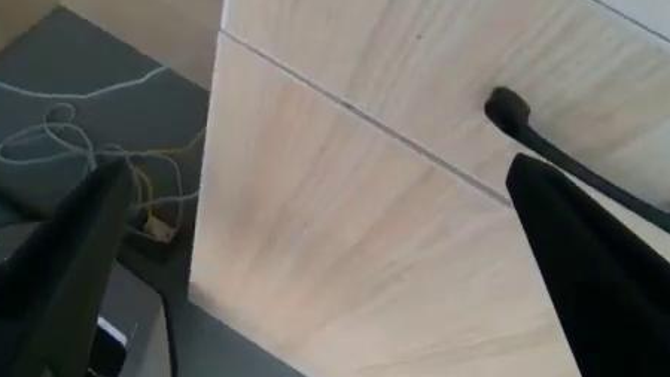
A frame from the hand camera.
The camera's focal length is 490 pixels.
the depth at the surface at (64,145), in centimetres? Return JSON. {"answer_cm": 109.5}
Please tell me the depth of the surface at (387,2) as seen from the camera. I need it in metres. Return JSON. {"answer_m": 0.258}
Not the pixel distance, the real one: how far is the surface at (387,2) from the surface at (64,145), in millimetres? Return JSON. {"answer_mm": 1070}
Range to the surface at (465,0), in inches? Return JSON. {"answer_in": 9.4}
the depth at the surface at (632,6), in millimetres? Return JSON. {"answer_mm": 216}
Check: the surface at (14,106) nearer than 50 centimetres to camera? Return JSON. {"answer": false}
